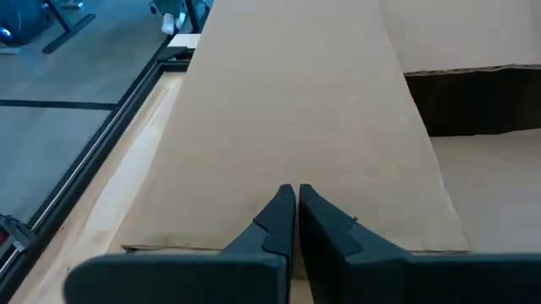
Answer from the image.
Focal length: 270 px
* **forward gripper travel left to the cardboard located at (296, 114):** 6.6 cm.
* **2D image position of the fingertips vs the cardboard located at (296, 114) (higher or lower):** Lower.
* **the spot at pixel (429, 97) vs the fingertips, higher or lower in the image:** Higher.
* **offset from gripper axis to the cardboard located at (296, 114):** 0.4 cm right, 2.2 cm up.
